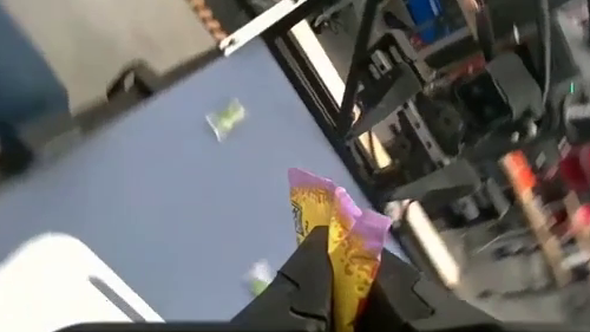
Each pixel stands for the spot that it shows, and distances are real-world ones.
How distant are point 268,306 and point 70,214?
320 millimetres

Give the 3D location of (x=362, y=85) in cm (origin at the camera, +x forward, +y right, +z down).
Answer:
(35.6, 6.3, -7.4)

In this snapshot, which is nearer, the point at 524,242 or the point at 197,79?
the point at 197,79

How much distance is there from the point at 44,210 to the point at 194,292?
0.156m

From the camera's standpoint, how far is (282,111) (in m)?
0.611

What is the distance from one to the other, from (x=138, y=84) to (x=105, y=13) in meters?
1.044

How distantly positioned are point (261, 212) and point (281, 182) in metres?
0.066

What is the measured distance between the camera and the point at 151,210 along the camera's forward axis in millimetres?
381

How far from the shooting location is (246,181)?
496 mm

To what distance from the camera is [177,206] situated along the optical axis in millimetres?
406

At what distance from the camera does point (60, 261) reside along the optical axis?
24.7 centimetres

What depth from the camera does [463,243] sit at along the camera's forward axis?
3725mm

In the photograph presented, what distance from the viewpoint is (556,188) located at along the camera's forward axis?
146.09 inches

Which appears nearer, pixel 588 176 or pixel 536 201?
pixel 536 201

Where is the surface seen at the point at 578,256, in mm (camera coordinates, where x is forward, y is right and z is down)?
(3338, 2532, 810)

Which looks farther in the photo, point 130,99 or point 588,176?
point 588,176

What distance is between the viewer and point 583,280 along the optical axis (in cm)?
320.0
